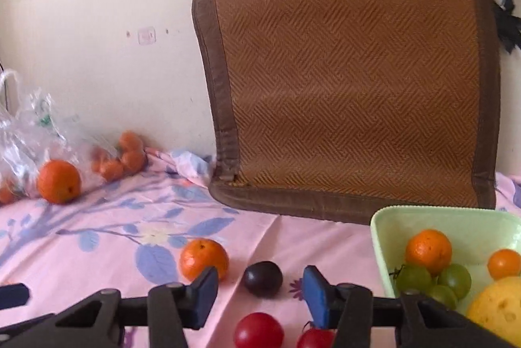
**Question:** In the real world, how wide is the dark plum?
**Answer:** 1.2 inches

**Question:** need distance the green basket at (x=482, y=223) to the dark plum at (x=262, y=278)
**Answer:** 8.2 inches

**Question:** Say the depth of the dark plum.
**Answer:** 8.4 inches

